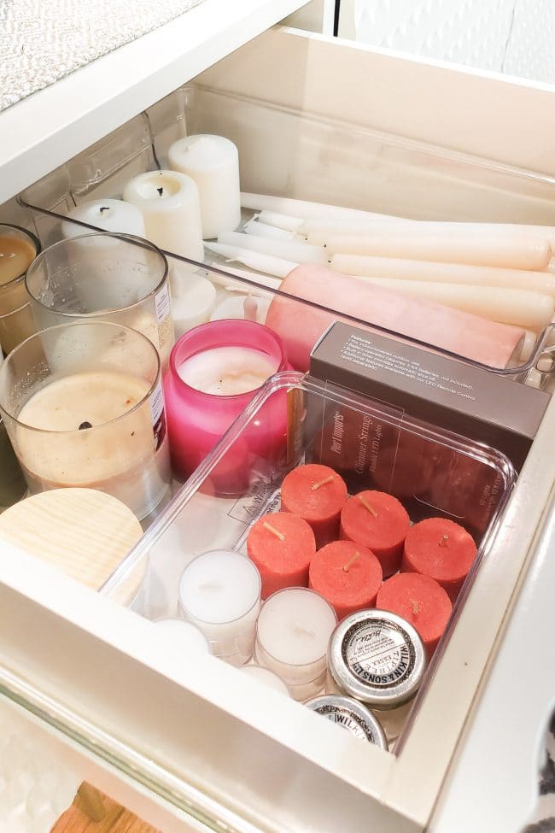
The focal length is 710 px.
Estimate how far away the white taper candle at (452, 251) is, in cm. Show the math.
Endpoints: (330, 238), (550, 256)
Actual size ≈ 22.4 cm
Size in pixels = √((550 − 330)² + (256 − 238)²) = 221 px
Distance = focal length × actual size ÷ size in pixels = 710 × 22.4 ÷ 221 = 72.0 cm
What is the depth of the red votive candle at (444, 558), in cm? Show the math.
Endpoints: (407, 533), (470, 571)
Actual size ≈ 5.7 cm
Size in pixels = √((470 − 407)² + (571 − 533)²) = 74 px
Distance = focal length × actual size ÷ size in pixels = 710 × 5.7 ÷ 74 = 54.7 cm
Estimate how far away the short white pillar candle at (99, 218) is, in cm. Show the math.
Endpoints: (61, 224), (144, 224)
Actual size ≈ 8.1 cm
Size in pixels = 144 − 61 = 83 px
Distance = focal length × actual size ÷ size in pixels = 710 × 8.1 ÷ 83 = 69.3 cm
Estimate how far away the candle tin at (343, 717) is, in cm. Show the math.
Endpoints: (308, 700), (388, 748)
Actual size ≈ 5.8 cm
Size in pixels = √((388 − 308)² + (748 − 700)²) = 93 px
Distance = focal length × actual size ÷ size in pixels = 710 × 5.8 ÷ 93 = 44.3 cm
